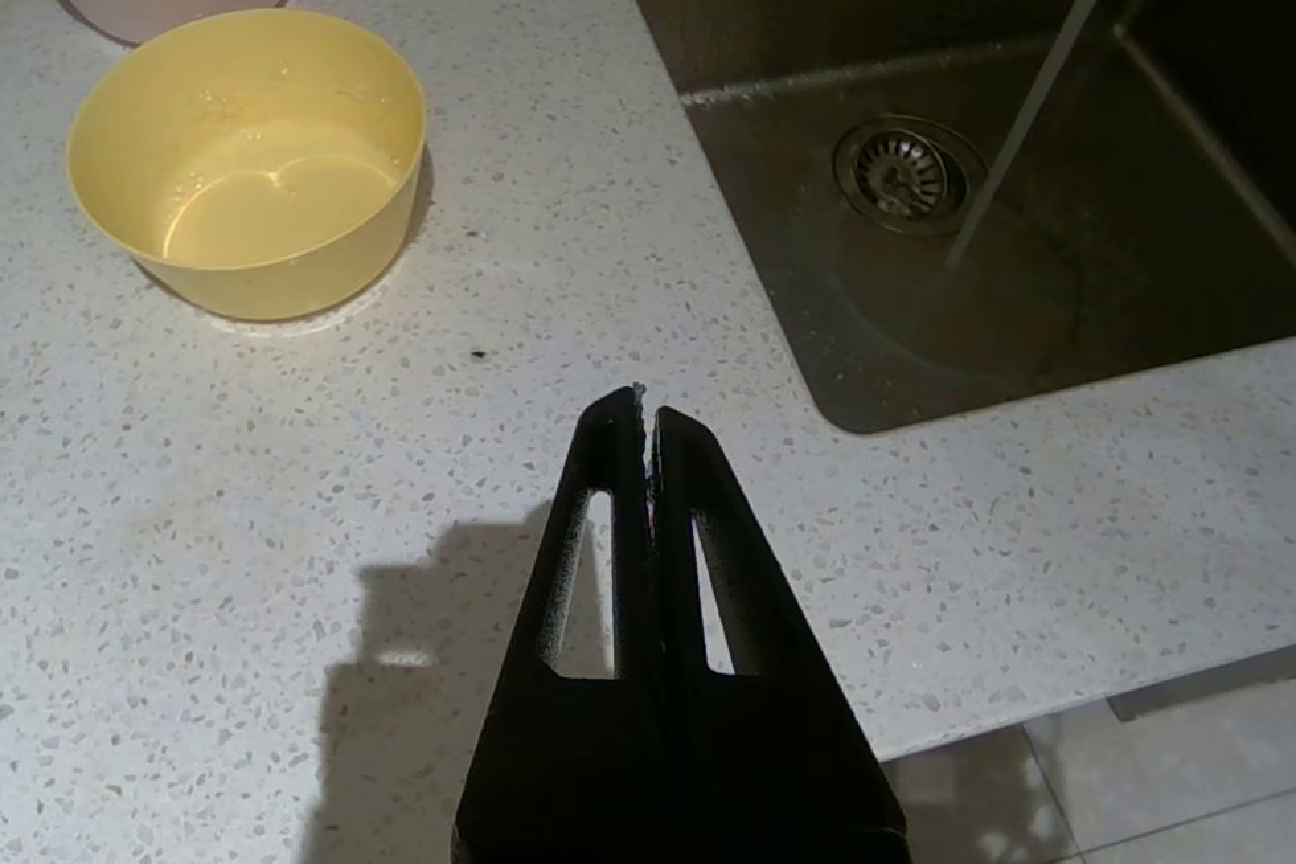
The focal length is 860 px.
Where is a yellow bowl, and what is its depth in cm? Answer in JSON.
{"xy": [249, 158], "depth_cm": 35.8}
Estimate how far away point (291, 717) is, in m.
0.252
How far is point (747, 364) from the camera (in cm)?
31.5
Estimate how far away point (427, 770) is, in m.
0.246
